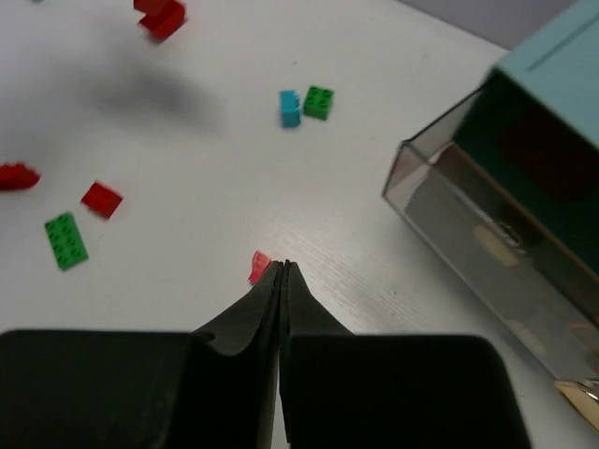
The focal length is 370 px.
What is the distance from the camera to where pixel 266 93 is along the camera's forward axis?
48.0 centimetres

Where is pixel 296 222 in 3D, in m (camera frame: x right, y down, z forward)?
(-0.004, -0.009, 0.422)

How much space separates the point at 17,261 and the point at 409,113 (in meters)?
0.50

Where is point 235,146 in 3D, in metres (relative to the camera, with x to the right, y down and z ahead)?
(-0.080, -0.104, 0.457)

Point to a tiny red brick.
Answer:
(257, 267)

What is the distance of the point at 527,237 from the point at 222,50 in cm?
44.6

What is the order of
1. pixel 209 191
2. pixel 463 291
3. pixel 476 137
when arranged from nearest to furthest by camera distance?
pixel 476 137 < pixel 463 291 < pixel 209 191

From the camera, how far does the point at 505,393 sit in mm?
31

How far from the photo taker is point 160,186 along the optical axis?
44.5 centimetres

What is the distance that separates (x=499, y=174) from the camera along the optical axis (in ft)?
0.84

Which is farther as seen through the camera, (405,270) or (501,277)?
(405,270)

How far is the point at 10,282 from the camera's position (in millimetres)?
416

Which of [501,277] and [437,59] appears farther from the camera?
[437,59]

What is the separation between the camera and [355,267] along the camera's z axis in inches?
15.80

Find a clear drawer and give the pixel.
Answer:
(468, 210)

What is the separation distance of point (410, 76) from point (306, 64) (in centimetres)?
13.8

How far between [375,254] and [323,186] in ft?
0.33

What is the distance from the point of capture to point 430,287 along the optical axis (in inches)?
15.36

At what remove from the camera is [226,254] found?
1.356 feet
